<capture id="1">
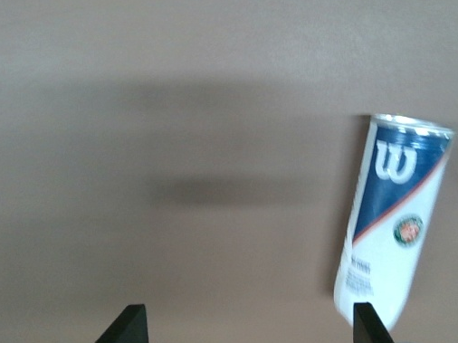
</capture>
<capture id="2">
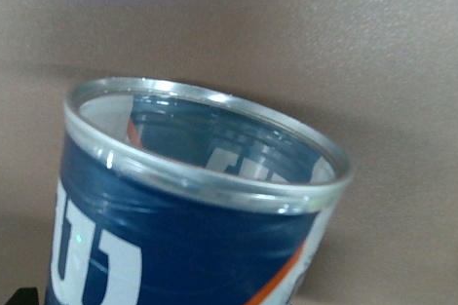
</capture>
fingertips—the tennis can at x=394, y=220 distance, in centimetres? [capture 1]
18.9
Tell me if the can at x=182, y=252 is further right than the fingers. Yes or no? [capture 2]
Yes
